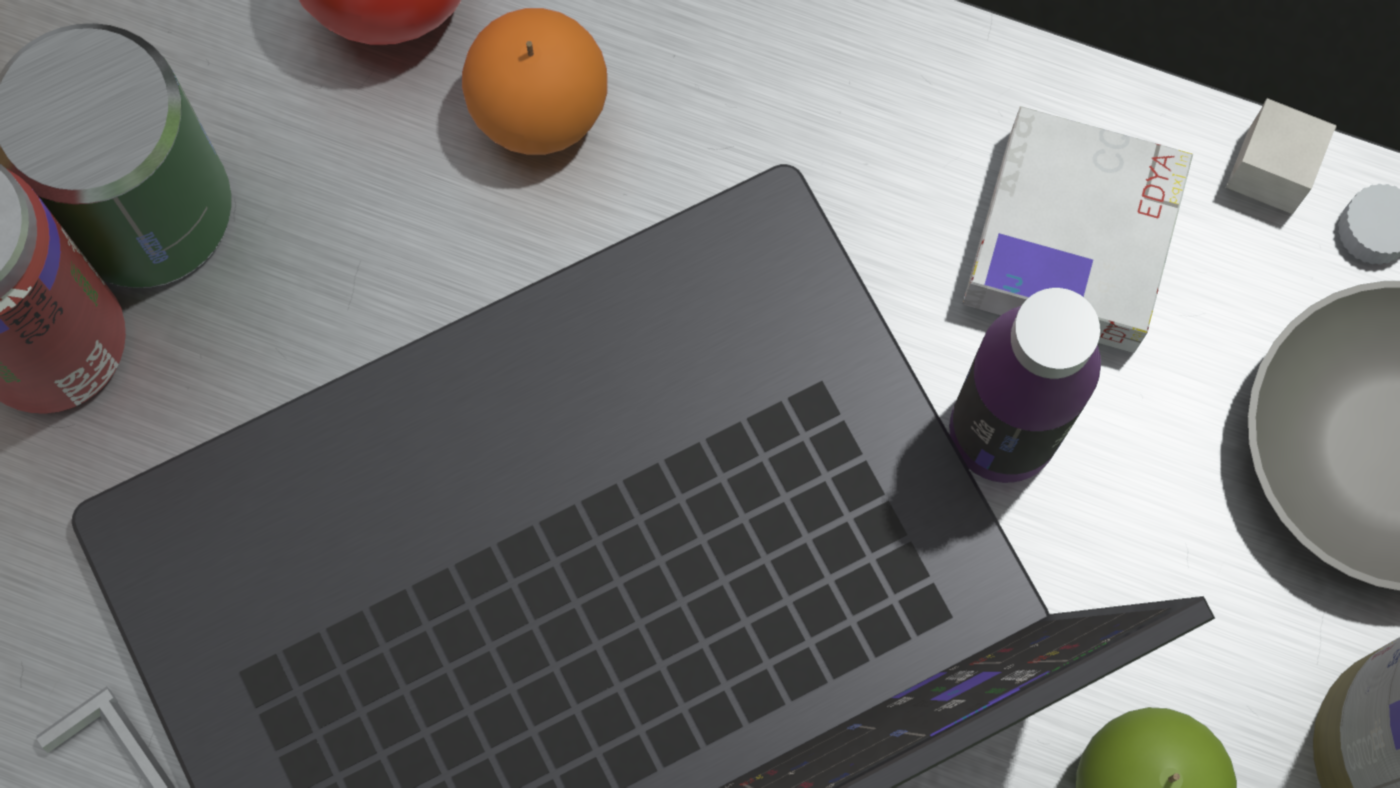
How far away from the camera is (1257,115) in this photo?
3.197ft

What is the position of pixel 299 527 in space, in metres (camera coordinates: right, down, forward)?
(-0.162, 0.054, 0.929)

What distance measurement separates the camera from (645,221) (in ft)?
3.21

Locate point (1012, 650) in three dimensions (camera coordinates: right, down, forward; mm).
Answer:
(115, 95, 847)

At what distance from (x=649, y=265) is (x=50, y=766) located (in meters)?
0.32

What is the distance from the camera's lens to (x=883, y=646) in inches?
36.06

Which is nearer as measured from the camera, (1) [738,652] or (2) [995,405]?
(2) [995,405]

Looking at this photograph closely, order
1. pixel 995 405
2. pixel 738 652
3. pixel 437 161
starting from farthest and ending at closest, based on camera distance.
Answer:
1. pixel 437 161
2. pixel 738 652
3. pixel 995 405

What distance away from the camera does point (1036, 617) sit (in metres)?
0.92

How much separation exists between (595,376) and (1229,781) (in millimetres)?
298

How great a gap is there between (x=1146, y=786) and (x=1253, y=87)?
0.84 meters

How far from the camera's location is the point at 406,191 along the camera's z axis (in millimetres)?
980

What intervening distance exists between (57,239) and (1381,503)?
53.6 centimetres

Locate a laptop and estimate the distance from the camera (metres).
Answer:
(601, 546), 0.927 metres

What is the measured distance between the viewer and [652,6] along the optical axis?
1004 millimetres

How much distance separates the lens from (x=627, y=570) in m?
0.92

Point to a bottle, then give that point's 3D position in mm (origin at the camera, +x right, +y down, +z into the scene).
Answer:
(1027, 386), at (120, -3, 838)

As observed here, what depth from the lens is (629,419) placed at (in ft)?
3.09

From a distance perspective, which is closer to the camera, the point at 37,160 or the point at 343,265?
the point at 37,160
